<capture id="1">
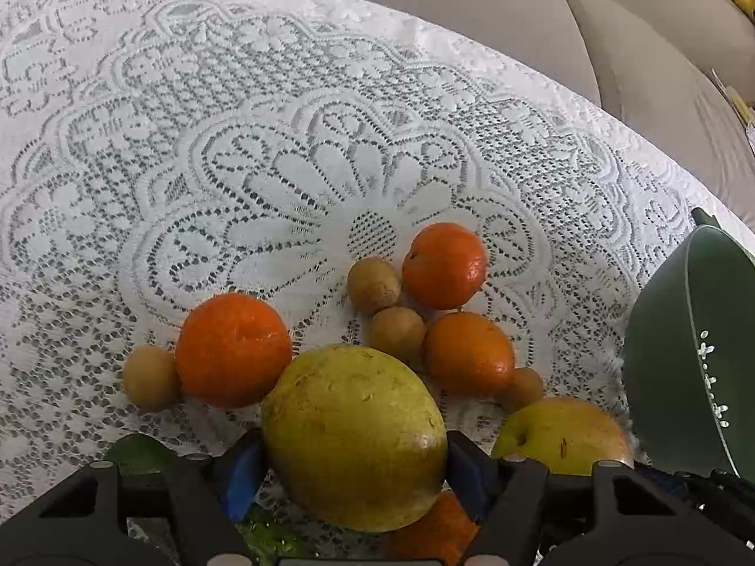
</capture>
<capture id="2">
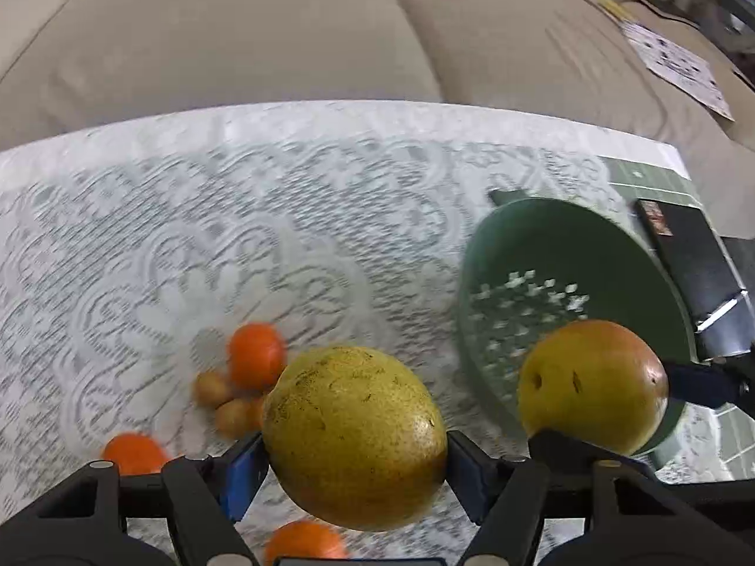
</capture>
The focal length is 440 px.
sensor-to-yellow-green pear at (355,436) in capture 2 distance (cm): 11.5
